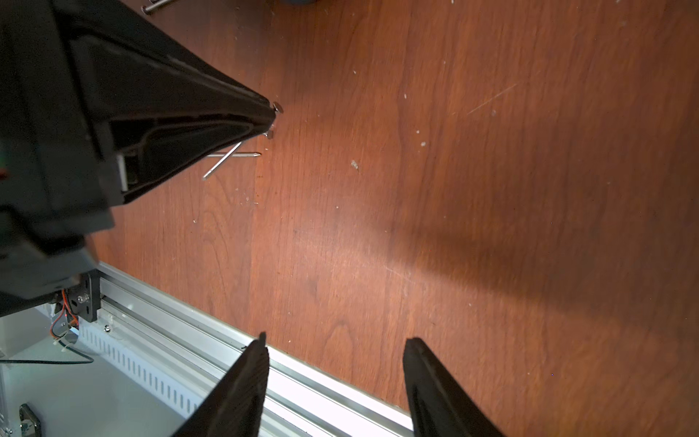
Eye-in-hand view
Need the camera-distance difference: the surface at (111, 410) minus the surface at (548, 291). Round it. Answer in a sentence.
I'd say 20 centimeters.
Need the camera-distance difference: the surface at (229, 317) minus the surface at (284, 208). Round it. Answer in a sentence.
I'd say 4 centimeters.
Need the camera-distance difference: the surface at (485, 403) minus the surface at (58, 118). Round it. Answer in a sentence.
I'd say 10 centimeters.
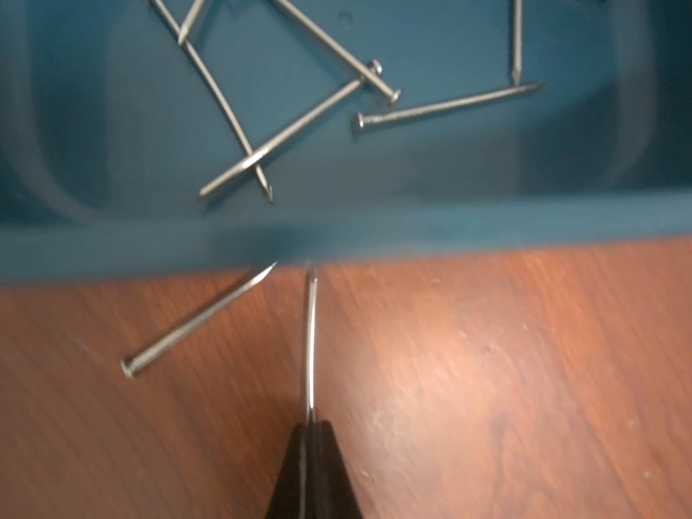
Need the camera-distance difference: the surface at (212, 427) minus the surface at (326, 491). Round it. Answer in a sentence.
I'd say 3 centimeters.
